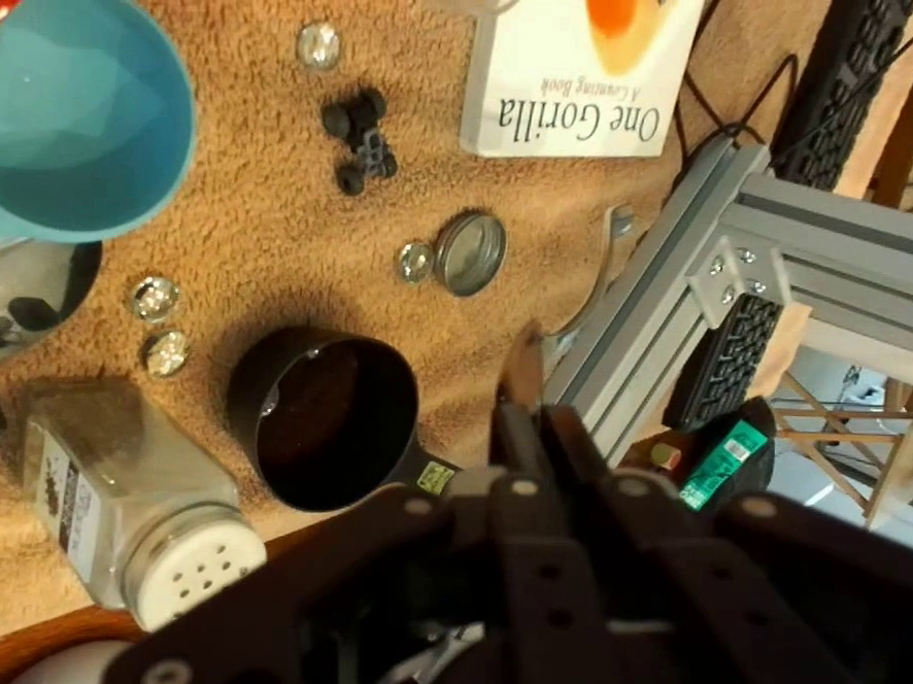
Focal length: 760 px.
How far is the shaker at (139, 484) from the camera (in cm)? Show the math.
True size ≈ 5.3 cm
Opposite edges: (54, 538), (200, 447)
Apparent size = √((200 - 54)² + (538 - 447)²) = 172 px
Distance = focal length · true size / apparent size = 760 · 5.3 / 172 = 23.4 cm
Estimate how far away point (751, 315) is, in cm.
64.1
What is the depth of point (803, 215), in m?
0.45
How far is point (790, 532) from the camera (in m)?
0.11
